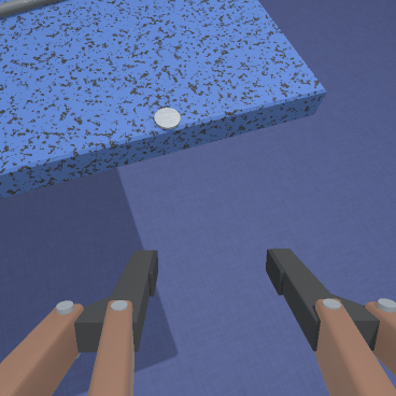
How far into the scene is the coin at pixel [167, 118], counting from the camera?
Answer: ~9.4 in
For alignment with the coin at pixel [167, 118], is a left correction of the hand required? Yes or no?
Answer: yes
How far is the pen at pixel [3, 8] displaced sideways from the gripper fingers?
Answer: left 6.7 in
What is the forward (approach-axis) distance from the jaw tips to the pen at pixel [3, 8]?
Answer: ~7.9 in
